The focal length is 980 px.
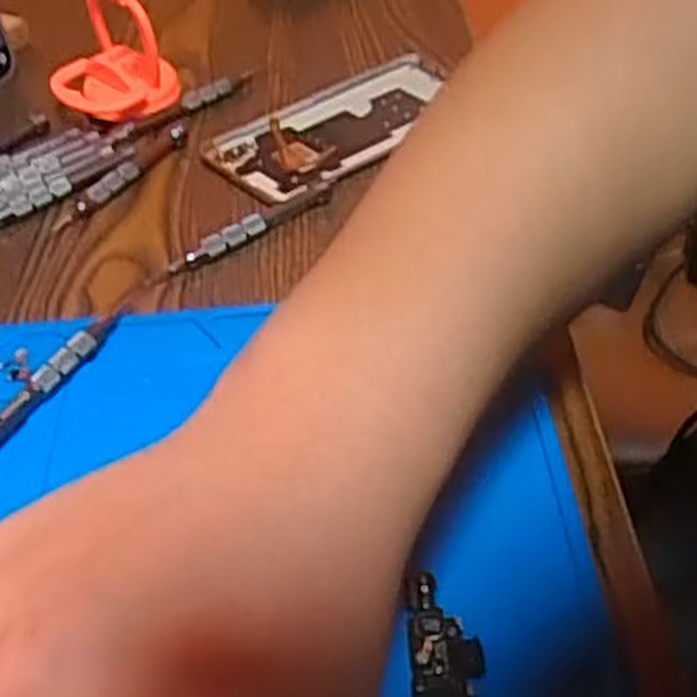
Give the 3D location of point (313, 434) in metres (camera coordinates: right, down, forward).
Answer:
(-0.008, 0.019, 0.216)

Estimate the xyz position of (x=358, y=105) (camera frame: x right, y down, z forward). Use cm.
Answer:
(0.5, -13.6, 56.9)

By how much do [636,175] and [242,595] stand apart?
0.183 meters

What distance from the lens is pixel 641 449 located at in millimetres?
800

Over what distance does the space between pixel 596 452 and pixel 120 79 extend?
0.352m

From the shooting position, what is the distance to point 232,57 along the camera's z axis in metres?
0.781

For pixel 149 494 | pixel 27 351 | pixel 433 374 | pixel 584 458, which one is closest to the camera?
pixel 149 494

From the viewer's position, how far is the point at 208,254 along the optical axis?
18.05 inches

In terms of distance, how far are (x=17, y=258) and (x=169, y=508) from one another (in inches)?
12.03

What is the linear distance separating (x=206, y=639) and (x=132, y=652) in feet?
0.045

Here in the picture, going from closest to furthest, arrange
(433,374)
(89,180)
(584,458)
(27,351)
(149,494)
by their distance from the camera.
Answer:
(149,494)
(433,374)
(584,458)
(27,351)
(89,180)

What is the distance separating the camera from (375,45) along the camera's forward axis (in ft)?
2.281

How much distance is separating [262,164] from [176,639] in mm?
377

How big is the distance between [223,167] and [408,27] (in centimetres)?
21.9

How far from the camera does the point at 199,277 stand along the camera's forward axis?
17.81 inches

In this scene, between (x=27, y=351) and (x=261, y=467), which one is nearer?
(x=261, y=467)

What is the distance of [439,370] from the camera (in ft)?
0.760

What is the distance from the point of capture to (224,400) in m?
0.227

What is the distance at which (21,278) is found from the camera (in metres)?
0.461

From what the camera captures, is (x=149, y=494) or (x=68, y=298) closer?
(x=149, y=494)

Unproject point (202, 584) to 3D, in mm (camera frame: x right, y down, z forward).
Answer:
(-28, 46, 186)

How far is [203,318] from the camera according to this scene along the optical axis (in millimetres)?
425

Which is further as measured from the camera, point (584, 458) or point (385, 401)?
point (584, 458)
